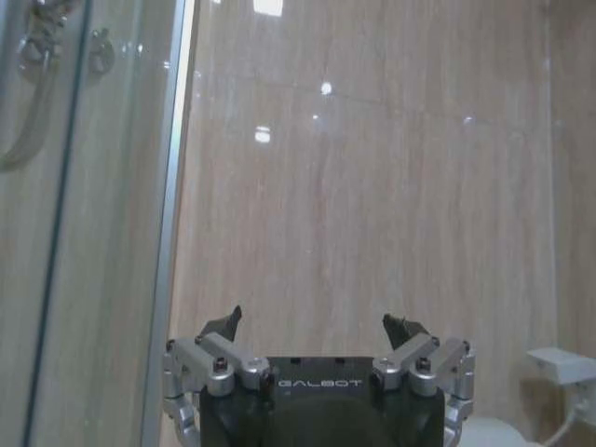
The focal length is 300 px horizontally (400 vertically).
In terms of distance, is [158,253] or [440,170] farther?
[440,170]

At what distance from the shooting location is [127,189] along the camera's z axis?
2.312 feet

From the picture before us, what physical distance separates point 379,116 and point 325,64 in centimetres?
18.3

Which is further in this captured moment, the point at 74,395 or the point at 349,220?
the point at 349,220

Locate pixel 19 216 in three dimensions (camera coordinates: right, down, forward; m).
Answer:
(-0.622, -0.022, 0.668)

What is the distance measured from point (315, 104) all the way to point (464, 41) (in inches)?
19.00

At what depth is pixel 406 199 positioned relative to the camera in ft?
2.797

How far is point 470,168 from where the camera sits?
87.8 cm

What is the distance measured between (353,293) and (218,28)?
634 millimetres

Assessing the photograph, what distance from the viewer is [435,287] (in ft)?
2.761

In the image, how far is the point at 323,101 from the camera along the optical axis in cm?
81.7

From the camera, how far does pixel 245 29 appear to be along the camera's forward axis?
79.9cm

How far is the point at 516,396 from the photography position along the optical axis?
2.667 ft

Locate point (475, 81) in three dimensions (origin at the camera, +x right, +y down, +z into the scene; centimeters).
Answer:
(51.9, -32.9, 88.3)

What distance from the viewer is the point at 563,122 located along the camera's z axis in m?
0.876

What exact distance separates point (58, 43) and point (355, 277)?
82.2cm

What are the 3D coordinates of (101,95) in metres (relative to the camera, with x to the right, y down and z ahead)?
(-0.473, -0.240, 0.716)

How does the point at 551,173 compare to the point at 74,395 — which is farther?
the point at 551,173

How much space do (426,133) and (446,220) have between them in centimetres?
19.4

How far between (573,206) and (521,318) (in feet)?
0.897

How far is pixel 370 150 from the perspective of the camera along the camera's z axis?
0.837 metres
